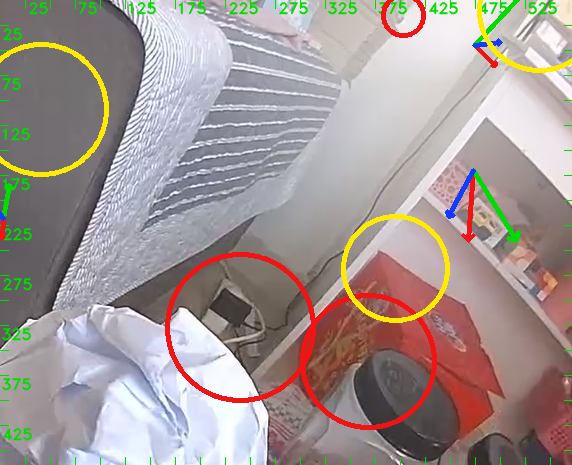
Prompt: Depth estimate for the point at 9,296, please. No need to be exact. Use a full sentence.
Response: The picture puts the point at 9,296 at a depth of 44 cm.

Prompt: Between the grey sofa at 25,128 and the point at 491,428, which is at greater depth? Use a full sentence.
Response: Looking at the grey sofa at 25,128 and the point at 491,428, the one further back is the point at 491,428.

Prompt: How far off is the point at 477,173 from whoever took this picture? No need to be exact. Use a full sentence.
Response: The point at 477,173 appears at a camera distance of 104 cm.

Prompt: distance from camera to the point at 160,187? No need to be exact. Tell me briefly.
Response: The point at 160,187 is at a depth of 48 cm.

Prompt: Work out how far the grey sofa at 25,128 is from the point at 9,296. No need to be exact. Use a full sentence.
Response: The direct distance between the grey sofa at 25,128 and the point at 9,296 works out to 16 cm.

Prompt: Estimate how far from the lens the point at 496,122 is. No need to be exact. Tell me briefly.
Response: The scene depth at the point at 496,122 is 73 cm.

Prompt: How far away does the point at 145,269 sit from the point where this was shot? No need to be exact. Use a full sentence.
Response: Seen from the camera, the point at 145,269 lies at a depth of 61 cm.

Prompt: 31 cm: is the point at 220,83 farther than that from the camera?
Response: Yes

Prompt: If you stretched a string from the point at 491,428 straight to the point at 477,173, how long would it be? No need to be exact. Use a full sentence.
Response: The point at 491,428 and the point at 477,173 sit about 66 cm from each other.

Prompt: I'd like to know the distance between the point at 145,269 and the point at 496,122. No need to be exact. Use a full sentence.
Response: The real-world distance between the point at 145,269 and the point at 496,122 is approximately 54 cm.

